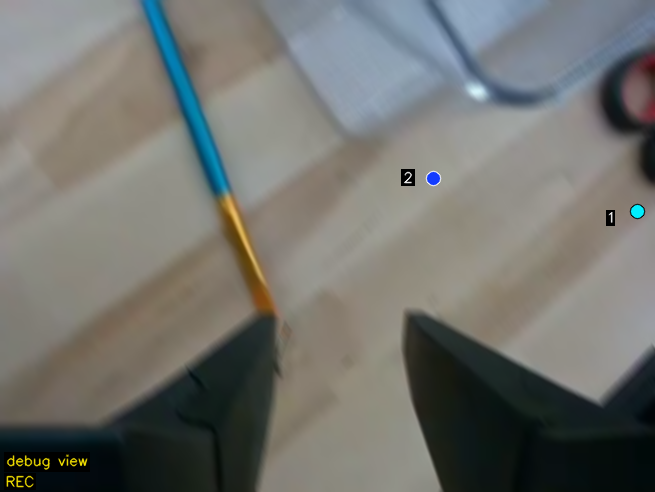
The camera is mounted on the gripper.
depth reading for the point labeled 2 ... 22 centimeters.
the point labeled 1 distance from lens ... 26 centimeters.
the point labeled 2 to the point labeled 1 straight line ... 13 centimeters.
